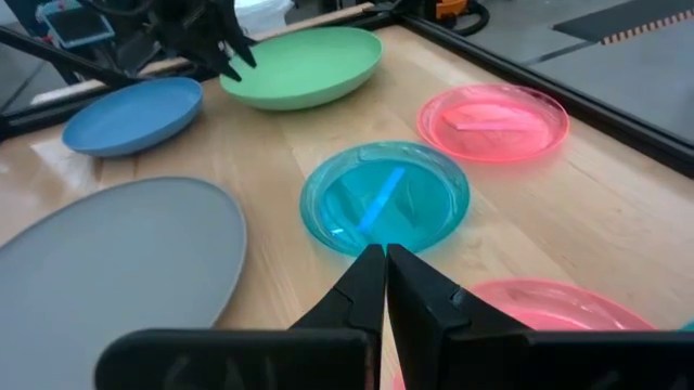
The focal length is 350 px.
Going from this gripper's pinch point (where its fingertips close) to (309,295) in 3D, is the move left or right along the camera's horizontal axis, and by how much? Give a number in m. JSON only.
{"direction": "left", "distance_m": 0.041}

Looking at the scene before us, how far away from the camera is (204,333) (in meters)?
0.035

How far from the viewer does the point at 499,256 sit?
275 millimetres

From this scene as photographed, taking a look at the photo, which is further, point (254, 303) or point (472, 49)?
point (472, 49)

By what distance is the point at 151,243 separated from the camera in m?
0.335

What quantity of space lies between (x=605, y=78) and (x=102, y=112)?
2.568 metres

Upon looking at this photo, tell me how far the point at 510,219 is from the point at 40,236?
1.501ft

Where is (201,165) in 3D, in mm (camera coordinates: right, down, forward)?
(-180, -40, 430)

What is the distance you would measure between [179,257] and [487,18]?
3.476m

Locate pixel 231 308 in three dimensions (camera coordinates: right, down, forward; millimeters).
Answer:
(-92, 87, 276)

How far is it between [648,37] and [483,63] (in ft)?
9.219

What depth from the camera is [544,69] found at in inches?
90.63

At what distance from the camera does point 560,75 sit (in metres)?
2.215

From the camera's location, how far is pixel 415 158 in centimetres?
37.0

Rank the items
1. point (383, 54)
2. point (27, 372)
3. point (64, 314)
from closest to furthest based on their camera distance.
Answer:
point (27, 372)
point (64, 314)
point (383, 54)

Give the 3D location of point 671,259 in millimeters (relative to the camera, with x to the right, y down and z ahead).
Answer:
(234, 45, 252)

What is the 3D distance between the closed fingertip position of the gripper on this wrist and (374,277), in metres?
0.030

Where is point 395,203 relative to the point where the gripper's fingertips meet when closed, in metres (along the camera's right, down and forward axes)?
(0.034, -0.013, 0.224)

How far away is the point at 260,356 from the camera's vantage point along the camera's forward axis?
0.116 ft

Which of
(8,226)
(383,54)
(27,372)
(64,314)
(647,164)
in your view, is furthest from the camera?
(383,54)

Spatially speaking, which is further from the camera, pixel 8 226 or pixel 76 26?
pixel 76 26

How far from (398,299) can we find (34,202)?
52.3 centimetres

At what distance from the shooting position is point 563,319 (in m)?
0.228

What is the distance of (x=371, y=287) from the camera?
7.5 centimetres

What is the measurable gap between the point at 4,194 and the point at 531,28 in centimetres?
333.8

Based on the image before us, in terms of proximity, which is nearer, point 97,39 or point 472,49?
point 472,49

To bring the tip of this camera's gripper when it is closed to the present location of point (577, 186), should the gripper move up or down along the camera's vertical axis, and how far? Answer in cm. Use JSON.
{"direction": "up", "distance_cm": 2.8}
